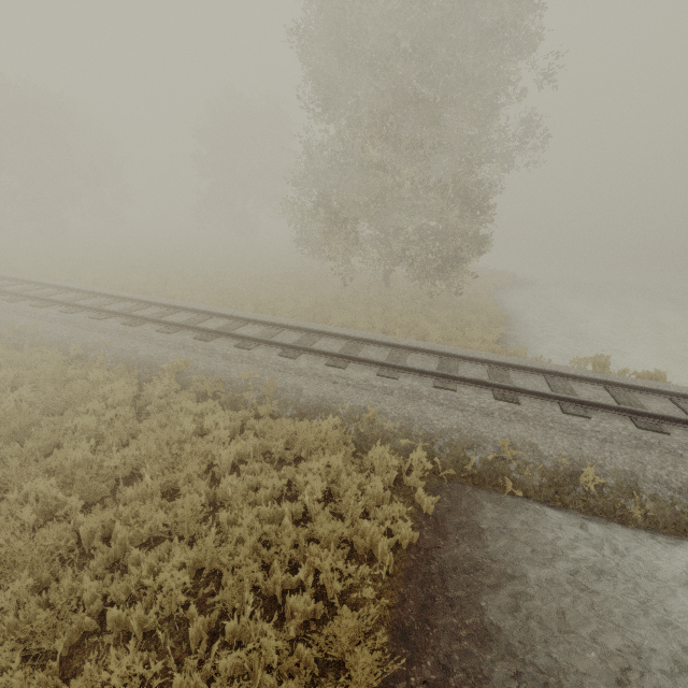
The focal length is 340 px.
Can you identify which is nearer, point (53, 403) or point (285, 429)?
point (285, 429)

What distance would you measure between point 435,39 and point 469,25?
237 centimetres

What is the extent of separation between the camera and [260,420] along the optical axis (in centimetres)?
709

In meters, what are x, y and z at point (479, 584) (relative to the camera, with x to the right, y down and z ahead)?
(1.82, 3.22, 4.61)

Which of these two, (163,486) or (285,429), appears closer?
(163,486)

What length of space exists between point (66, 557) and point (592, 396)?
10.5 metres

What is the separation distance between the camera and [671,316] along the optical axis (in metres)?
21.9

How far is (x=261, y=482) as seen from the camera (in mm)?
5734

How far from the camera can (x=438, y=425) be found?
7.14 m

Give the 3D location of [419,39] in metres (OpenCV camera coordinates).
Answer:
(2.76, -11.09, 12.52)

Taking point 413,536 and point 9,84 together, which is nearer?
point 413,536

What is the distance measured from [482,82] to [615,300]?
19.7 meters

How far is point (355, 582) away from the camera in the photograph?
4.43m

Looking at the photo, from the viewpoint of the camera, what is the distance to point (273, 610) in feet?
13.5

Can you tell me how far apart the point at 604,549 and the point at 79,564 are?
7518mm

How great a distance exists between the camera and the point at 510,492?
6.18m

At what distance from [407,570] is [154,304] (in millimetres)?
12339

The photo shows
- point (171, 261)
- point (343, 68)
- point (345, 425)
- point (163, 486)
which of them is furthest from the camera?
point (171, 261)

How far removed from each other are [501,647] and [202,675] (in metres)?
3.25

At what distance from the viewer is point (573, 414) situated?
24.5 feet

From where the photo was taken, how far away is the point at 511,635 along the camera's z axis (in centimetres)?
408

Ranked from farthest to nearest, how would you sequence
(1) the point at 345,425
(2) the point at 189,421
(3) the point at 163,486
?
(1) the point at 345,425 → (2) the point at 189,421 → (3) the point at 163,486
